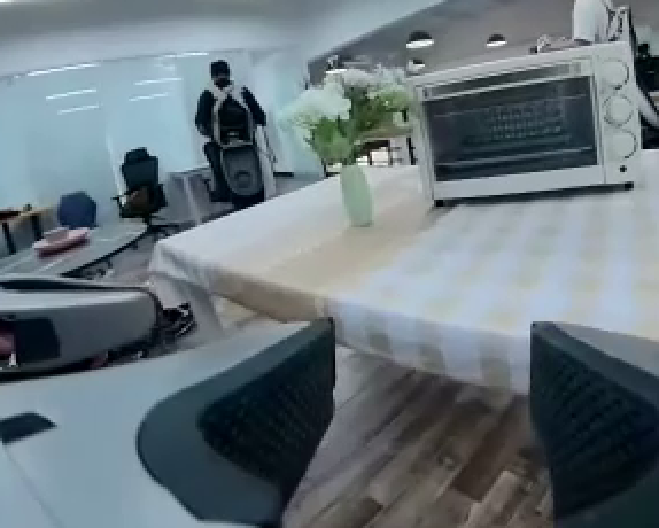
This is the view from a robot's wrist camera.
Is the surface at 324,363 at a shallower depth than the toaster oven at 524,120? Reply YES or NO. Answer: YES
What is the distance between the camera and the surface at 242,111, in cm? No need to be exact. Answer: about 298 cm
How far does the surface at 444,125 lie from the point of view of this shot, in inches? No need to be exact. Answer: about 24 in
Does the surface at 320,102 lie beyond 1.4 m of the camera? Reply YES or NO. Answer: NO
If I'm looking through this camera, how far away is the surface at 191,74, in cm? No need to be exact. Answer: about 488 cm
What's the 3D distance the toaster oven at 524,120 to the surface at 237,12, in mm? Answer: about 5967 mm
